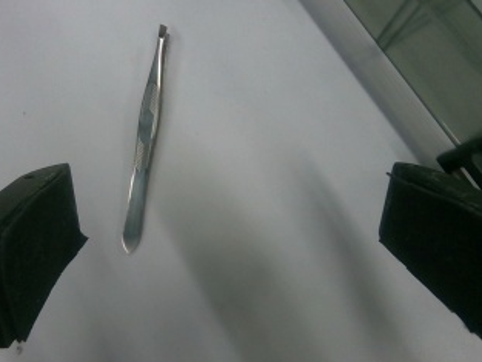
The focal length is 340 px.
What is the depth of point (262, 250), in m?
0.124
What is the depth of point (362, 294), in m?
0.119
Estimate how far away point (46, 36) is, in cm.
14.2
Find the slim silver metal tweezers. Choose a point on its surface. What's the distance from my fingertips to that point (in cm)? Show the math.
Where the fingertips would meet: at (230, 204), depth ≈ 11.2 cm
Slim silver metal tweezers: at (145, 137), depth ≈ 13.2 cm
Forward = object depth - fingertip depth = 13.2 - 11.2 = 2.0 cm
Right of the fingertips ≈ -3.2 cm
Down from the fingertips ≈ -2.5 cm
Straight-line distance = √(forward² + right² + down²) = √(2.0² + (-3.2)² + (-2.5)²) = 4.5 cm
